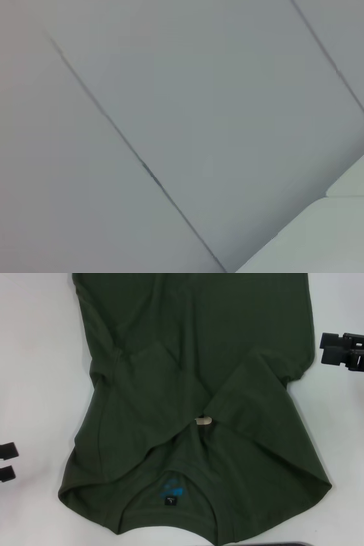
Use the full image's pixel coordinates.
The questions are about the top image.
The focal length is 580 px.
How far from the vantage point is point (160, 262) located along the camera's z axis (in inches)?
40.35

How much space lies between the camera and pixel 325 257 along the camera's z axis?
81.5cm

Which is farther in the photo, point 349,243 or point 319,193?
point 319,193

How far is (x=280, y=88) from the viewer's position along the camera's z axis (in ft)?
3.607

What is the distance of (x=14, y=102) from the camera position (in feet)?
3.159

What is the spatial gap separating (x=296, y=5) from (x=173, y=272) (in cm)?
54.4

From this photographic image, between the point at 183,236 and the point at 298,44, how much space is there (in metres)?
0.420

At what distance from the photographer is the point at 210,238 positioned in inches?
41.59

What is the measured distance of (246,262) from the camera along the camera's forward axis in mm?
1000

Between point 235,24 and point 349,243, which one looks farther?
point 235,24

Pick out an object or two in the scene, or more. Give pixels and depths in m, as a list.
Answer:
- panelled wall [148, 75]: 1.036 m

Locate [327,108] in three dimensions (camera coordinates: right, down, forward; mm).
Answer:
(282, -54, 1123)

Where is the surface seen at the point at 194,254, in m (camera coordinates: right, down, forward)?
(0.021, 0.211, 1.045)

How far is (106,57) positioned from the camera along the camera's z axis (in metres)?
1.015

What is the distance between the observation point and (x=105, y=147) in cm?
100.9

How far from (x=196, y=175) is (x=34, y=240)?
0.297 m

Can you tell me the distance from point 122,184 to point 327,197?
358 millimetres
